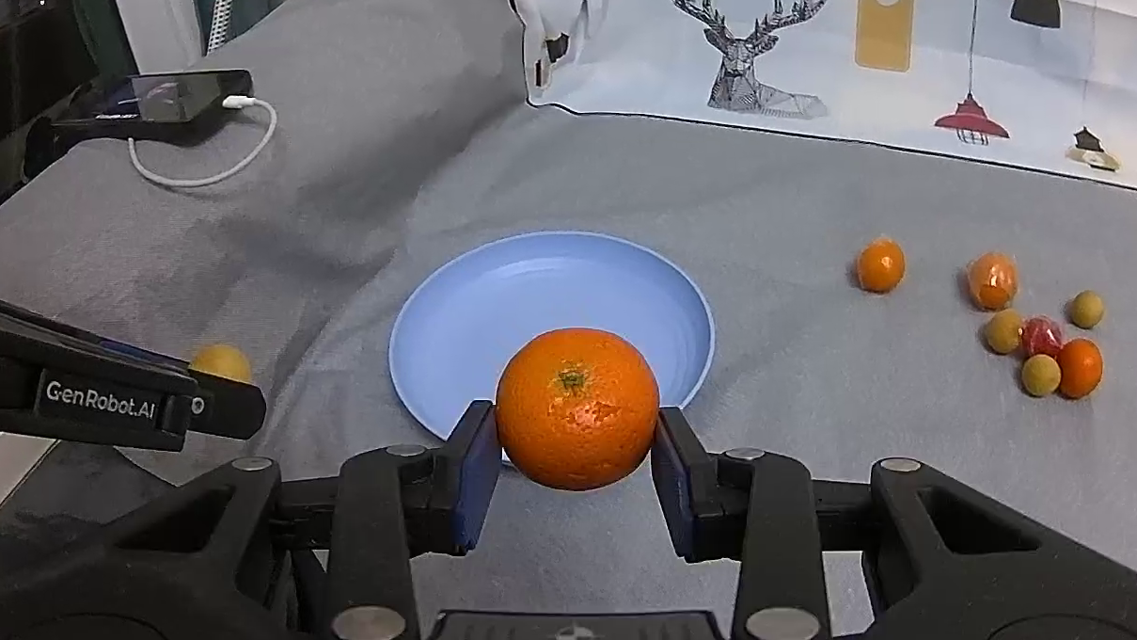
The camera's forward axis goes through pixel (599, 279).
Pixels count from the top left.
What is the position of the bare orange tangerine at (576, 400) in mm, measured from the camera along the axes x right, y down, z forward?

(0, 27, 132)

